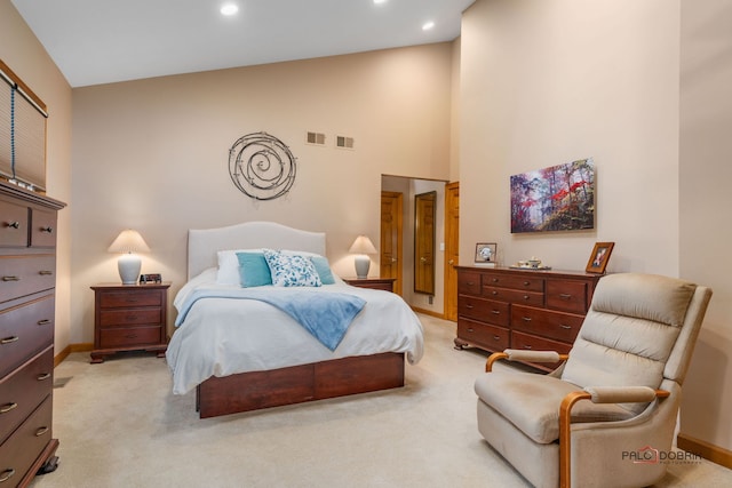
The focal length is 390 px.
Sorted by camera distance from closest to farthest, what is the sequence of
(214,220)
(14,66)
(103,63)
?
(14,66), (103,63), (214,220)

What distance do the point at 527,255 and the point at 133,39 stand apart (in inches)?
170

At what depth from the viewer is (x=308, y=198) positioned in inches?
204

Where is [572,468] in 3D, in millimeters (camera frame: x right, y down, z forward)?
(911, 989, 1713)

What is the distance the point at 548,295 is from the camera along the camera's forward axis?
3396 millimetres

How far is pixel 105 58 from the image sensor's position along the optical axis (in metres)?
3.63

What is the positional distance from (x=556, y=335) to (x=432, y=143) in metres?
3.54

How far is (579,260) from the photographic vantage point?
11.9 ft

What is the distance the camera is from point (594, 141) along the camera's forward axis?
3480mm

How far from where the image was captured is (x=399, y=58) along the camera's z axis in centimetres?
570

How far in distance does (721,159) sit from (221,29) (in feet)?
12.9

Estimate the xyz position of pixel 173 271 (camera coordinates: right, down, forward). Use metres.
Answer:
(-2.23, 0.32, 4.50)

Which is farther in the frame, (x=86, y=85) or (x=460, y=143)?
(x=460, y=143)

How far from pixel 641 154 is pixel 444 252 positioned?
3508 mm

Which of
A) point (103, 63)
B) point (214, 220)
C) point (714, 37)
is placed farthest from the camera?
point (214, 220)

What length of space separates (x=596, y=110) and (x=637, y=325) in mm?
2227

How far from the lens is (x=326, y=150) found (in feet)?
17.4

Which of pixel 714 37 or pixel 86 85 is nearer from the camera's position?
pixel 714 37

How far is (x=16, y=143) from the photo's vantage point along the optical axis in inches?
98.2

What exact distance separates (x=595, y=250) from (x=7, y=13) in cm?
471

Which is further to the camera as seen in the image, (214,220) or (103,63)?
(214,220)

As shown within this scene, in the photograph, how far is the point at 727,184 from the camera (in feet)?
6.82

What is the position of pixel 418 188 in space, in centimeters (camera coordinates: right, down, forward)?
(95, -102, 706)
